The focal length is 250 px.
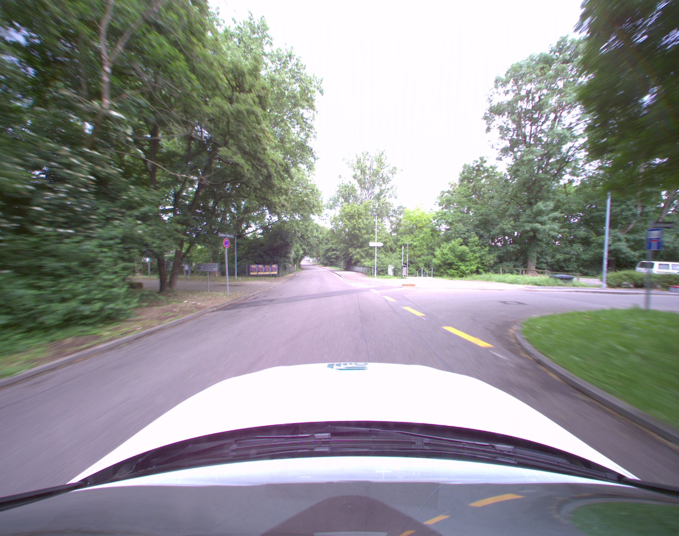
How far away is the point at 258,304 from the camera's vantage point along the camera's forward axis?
9.82m

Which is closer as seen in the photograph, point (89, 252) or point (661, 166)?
point (661, 166)

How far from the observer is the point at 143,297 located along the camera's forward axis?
834cm

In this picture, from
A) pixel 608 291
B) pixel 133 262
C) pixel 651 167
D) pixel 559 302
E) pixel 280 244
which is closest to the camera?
pixel 651 167

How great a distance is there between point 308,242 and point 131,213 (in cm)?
5045

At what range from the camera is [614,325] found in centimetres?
577

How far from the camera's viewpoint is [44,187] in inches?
247

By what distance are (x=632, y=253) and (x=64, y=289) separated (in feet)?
126

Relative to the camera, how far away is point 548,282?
1644cm

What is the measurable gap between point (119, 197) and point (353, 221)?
32.1 metres

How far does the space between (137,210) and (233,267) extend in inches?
781

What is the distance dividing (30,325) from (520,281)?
2226cm

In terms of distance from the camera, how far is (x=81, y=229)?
661cm

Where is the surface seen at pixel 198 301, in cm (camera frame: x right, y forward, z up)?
(-562, 983, -133)

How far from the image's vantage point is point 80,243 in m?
5.92

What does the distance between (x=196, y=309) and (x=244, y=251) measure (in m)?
19.9

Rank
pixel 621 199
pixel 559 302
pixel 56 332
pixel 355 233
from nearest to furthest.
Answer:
1. pixel 56 332
2. pixel 621 199
3. pixel 559 302
4. pixel 355 233

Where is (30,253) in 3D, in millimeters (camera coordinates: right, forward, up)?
(-7464, 6043, 293)

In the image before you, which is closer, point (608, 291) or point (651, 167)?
point (651, 167)

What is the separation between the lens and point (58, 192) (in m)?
6.57

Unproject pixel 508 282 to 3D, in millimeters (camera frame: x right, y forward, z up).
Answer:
(11781, 18219, -1109)

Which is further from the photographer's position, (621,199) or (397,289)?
(397,289)

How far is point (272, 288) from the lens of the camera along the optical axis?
15934 mm
